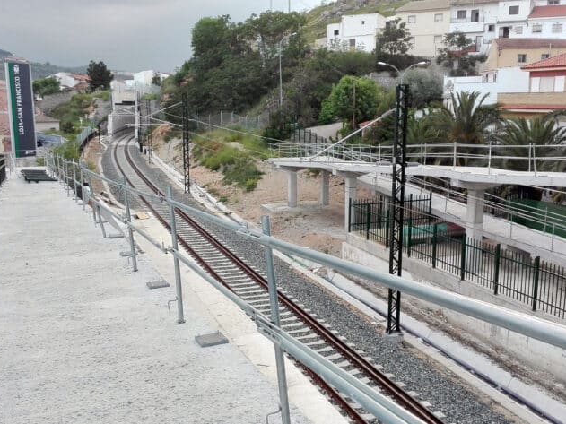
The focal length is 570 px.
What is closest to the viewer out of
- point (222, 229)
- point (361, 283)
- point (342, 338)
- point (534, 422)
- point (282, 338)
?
point (282, 338)

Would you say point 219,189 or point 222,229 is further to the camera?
point 219,189

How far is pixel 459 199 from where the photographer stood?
94.2 ft

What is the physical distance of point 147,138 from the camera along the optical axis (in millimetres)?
71227

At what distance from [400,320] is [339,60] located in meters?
46.6

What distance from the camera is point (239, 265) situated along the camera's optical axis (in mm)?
19191

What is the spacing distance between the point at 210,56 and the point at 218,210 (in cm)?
4240

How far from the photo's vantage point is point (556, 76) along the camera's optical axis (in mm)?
36205

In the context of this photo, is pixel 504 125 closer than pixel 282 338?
No

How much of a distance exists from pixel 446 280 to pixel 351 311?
175 inches

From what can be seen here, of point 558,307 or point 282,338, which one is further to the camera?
point 558,307

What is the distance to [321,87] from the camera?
56.6 meters

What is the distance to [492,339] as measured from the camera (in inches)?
636

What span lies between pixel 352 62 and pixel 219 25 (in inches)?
1045

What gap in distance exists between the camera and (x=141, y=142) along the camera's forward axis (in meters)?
67.8

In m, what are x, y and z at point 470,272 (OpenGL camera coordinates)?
(6.22, -2.02, -18.72)

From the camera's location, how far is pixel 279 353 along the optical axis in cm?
319

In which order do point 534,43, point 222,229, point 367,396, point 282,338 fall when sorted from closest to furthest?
1. point 367,396
2. point 282,338
3. point 222,229
4. point 534,43

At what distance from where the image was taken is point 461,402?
11787mm

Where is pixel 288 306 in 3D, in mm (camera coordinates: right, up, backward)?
(149, -2536, -15399)

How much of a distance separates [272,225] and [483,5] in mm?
57555

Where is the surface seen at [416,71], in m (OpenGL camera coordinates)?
(12.27, 12.93, -51.99)

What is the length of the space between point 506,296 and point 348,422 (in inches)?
600
